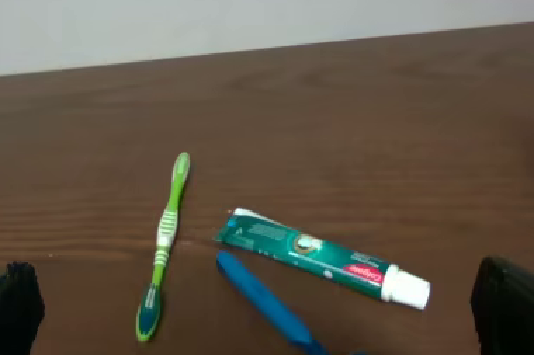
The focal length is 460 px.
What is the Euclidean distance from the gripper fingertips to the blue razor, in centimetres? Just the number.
18.9
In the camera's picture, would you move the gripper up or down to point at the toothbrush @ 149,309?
down
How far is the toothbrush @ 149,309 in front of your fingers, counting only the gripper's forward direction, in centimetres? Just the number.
12.5
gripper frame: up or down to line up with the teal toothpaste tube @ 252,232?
down
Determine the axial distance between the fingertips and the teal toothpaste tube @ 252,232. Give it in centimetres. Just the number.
17.9
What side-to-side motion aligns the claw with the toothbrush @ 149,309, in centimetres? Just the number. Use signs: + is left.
5.7
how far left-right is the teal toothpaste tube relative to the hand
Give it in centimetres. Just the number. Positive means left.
-0.5
